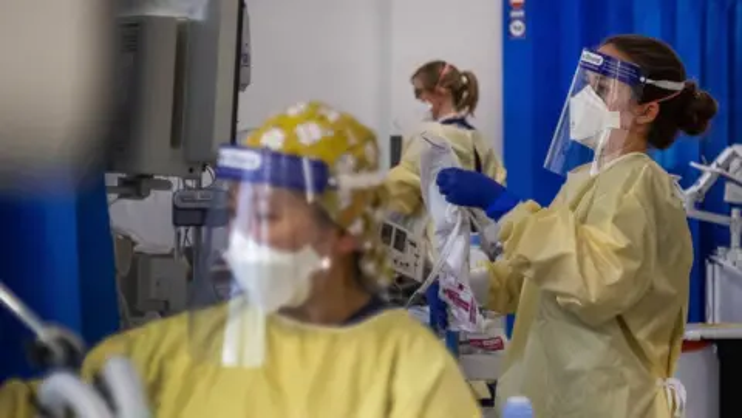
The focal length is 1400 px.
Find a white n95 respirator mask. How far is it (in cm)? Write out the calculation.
Pixel: (271, 273)
Opposite edges: (224, 254), (311, 288)
Apparent size = √((311 - 224)² + (288 - 254)²) = 93 px
Physical size ≈ 10.8 cm
Depth = focal length · physical size / apparent size = 1400 · 10.8 / 93 = 162.6 cm
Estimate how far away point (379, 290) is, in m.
1.702
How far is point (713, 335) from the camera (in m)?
3.260
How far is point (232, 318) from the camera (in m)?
1.665
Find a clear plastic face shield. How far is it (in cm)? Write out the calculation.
Pixel: (257, 251)
Opposite edges: (221, 364), (288, 155)
Apparent size = √((288 - 221)² + (364 - 155)²) = 219 px
Physical size ≈ 25.4 cm
Depth = focal length · physical size / apparent size = 1400 · 25.4 / 219 = 162.4 cm
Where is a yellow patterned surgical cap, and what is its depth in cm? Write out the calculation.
Pixel: (340, 163)
Opposite edges: (294, 106), (390, 276)
Apparent size = √((390 - 294)² + (276 - 106)²) = 195 px
Physical size ≈ 22.8 cm
Depth = focal length · physical size / apparent size = 1400 · 22.8 / 195 = 163.7 cm
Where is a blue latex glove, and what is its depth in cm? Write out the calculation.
Pixel: (469, 188)
Opposite edges: (436, 180), (501, 194)
Apparent size = √((501 - 436)² + (194 - 180)²) = 66 px
Physical size ≈ 11.1 cm
Depth = focal length · physical size / apparent size = 1400 · 11.1 / 66 = 235.5 cm
